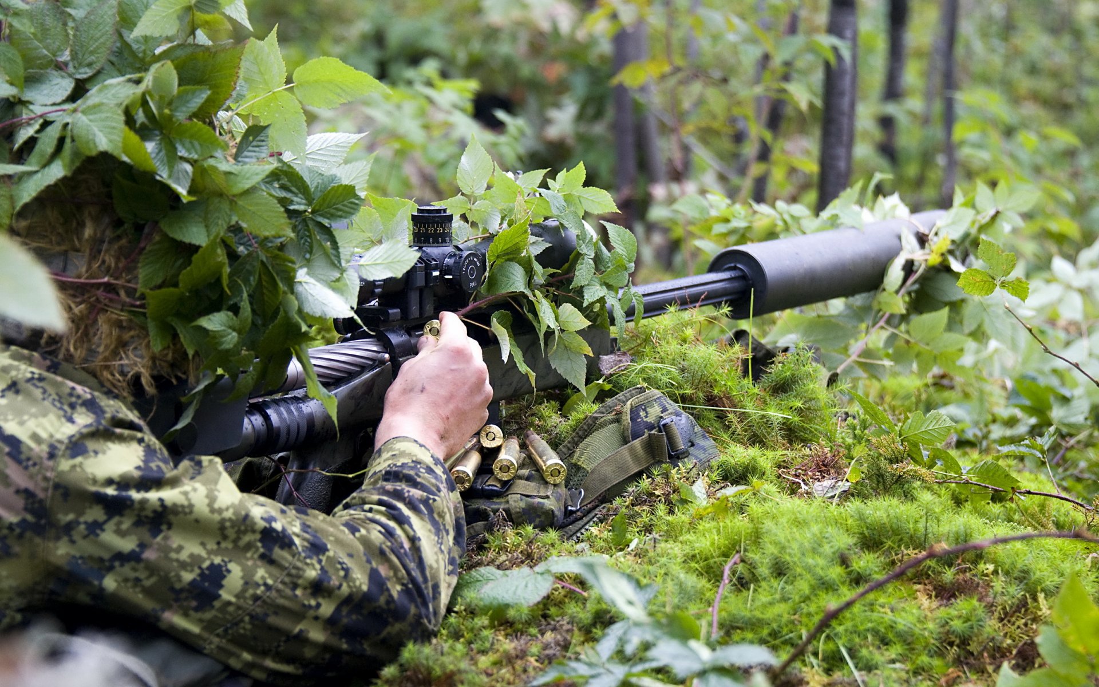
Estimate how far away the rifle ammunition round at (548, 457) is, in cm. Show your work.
Endpoints: (525, 432), (563, 482)
Real size ≈ 17.3 cm
Size in pixels = √((563 - 525)² + (482 - 432)²) = 63 px
Focal length ≈ 880 px
Distance from the camera = focal length · real size / size in pixels = 880 · 17.3 / 63 = 241.7 cm
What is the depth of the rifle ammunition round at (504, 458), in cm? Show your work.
Endpoints: (517, 438), (498, 479)
Real size ≈ 12.2 cm
Size in pixels = √((517 - 498)² + (479 - 438)²) = 45 px
Distance from the camera = focal length · real size / size in pixels = 880 · 12.2 / 45 = 238.6 cm
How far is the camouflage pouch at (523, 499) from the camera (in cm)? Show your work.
Endpoints: (464, 505), (571, 496)
Real size ≈ 28.8 cm
Size in pixels = √((571 - 464)² + (505 - 496)²) = 107 px
Distance from the camera = focal length · real size / size in pixels = 880 · 28.8 / 107 = 236.9 cm
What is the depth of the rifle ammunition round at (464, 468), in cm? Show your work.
Endpoints: (481, 453), (455, 484)
Real size ≈ 10.7 cm
Size in pixels = √((481 - 455)² + (484 - 453)²) = 40 px
Distance from the camera = focal length · real size / size in pixels = 880 · 10.7 / 40 = 235.4 cm
